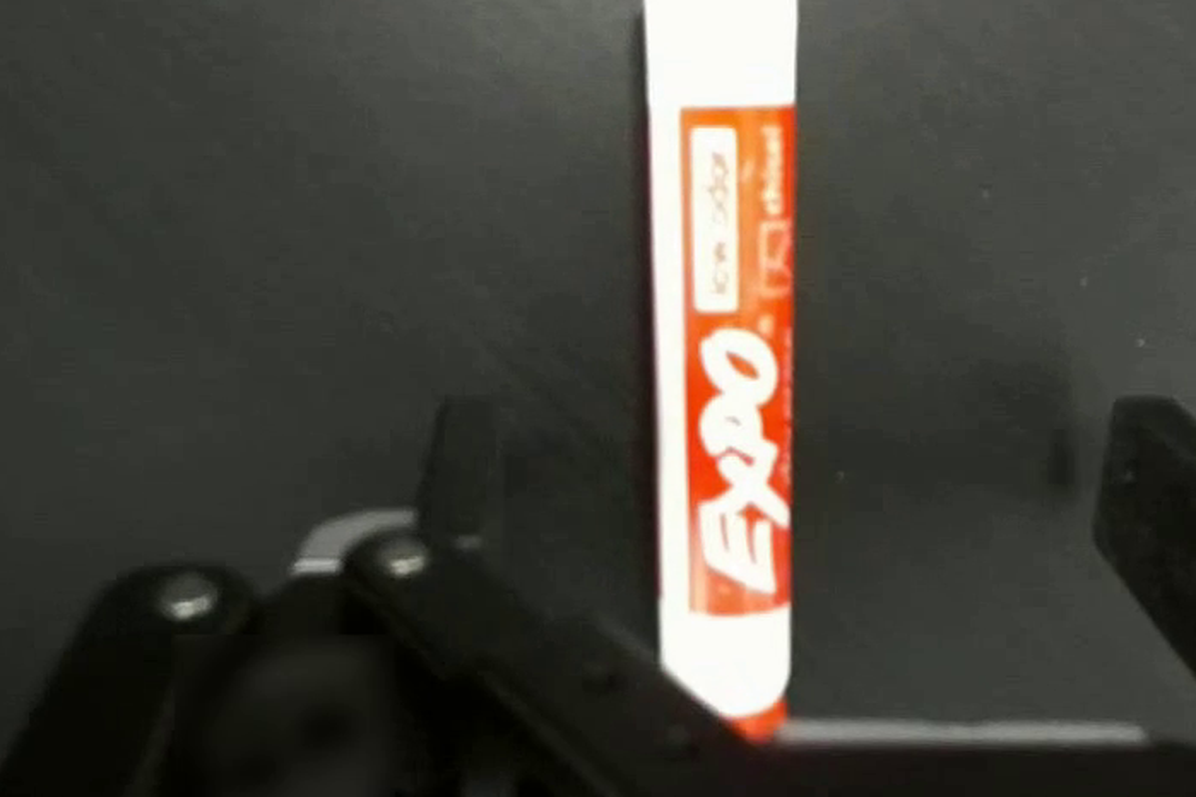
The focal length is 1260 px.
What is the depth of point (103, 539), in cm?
17.5
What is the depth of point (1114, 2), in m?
0.170
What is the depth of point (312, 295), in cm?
17.1
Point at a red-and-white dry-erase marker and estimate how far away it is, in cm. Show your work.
Position in the image: (726, 9)
Edges: (656, 354), (791, 354)
Span in the image = 791 − 656 = 135 px
True span ≈ 1.7 cm
Distance from the camera = focal length × true span ÷ span in the image = 1260 × 1.7 ÷ 135 = 15.9 cm
